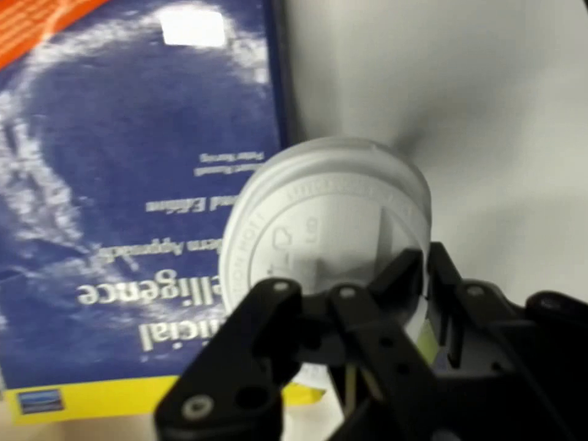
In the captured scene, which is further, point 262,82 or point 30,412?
point 30,412

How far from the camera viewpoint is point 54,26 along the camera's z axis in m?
0.215

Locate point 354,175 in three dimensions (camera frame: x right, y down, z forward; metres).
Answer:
(0.021, -0.016, 0.156)

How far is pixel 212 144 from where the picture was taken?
22.5 cm

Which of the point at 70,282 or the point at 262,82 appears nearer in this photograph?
the point at 262,82

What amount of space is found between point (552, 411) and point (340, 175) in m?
0.100

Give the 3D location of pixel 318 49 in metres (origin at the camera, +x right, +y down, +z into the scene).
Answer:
(0.014, -0.095, 0.248)

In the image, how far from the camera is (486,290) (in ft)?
0.406

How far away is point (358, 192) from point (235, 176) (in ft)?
0.292

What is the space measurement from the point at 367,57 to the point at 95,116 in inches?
5.64

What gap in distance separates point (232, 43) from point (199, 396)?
0.553ft

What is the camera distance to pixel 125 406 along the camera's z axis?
0.272 m

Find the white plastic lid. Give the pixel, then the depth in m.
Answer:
(321, 223), 0.158 m

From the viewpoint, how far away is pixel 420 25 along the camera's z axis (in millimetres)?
240

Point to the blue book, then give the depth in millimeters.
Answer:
(139, 178), 232 millimeters

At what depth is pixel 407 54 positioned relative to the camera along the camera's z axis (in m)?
0.245

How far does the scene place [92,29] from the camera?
214 millimetres

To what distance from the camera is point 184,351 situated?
0.843 feet

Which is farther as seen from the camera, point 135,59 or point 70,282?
point 70,282
